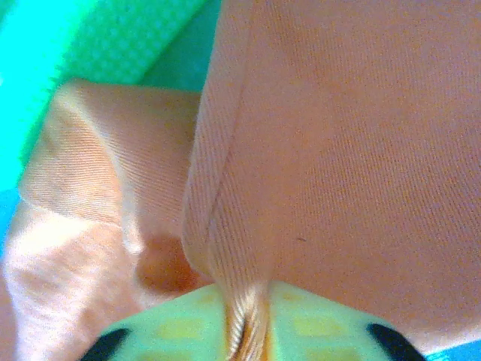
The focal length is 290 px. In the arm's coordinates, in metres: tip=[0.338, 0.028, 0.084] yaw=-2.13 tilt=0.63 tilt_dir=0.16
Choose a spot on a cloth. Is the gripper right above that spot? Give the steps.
Cloth: at (338, 150)
Where the gripper would land: (248, 295)
Error right in the picture ≈ 0.021 m
Error up in the picture ≈ 0.051 m
Picture right, in the arm's axes = (cos(yaw), sin(yaw)) = (cos(-2.13), sin(-2.13)) = (-0.531, -0.848)
Picture up, in the arm's axes = (-sin(yaw), cos(yaw)) = (0.848, -0.531)
Move = error right * picture right + error up * picture up = 0.021 * (-0.531, -0.848) + 0.051 * (0.848, -0.531) = (0.032, -0.045) m
Goal = tip + move = (0.338, 0.028) + (0.032, -0.045) = (0.370, -0.017) m
Length of the move = sqrt(0.032^2 + (-0.045)^2) = 0.055 m
Lined up (within 0.02 m)? 0.055 >= 0.02, so no
